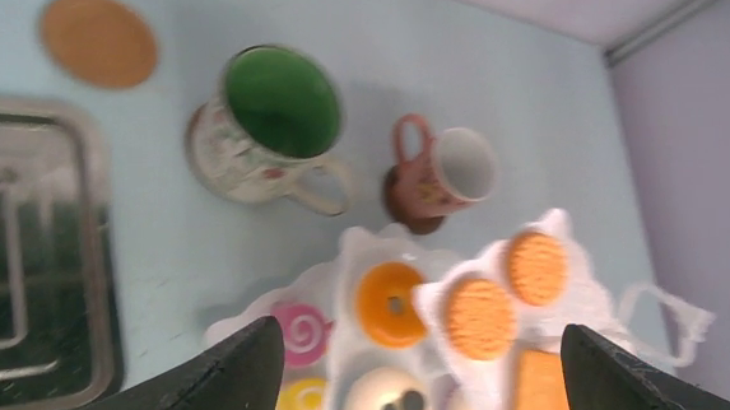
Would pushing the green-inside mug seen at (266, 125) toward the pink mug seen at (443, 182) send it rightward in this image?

Yes

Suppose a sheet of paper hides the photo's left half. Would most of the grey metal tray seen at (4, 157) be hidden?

Yes

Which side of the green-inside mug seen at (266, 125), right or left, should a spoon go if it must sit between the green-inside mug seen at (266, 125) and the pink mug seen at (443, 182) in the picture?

Right

